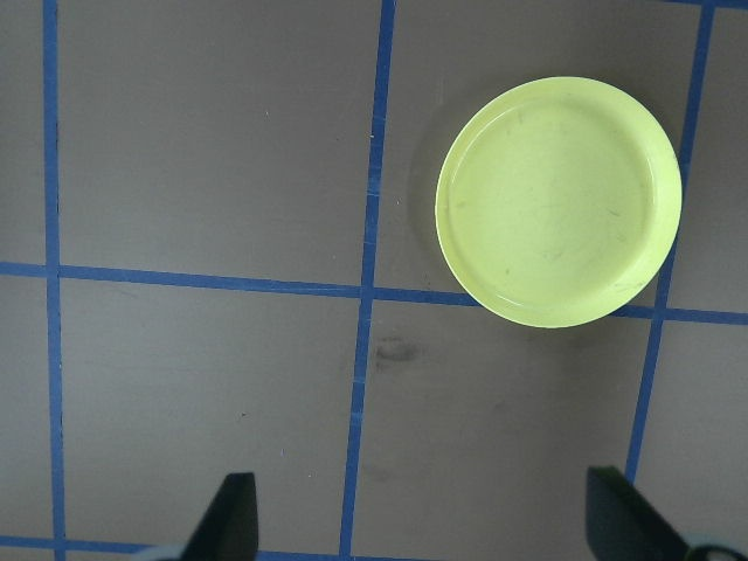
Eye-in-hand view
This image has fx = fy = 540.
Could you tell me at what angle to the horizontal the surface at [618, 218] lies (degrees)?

about 2°

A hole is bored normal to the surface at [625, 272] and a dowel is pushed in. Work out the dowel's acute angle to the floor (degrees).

about 67°

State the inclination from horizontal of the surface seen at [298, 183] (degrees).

about 0°

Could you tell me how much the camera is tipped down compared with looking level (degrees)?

about 79°

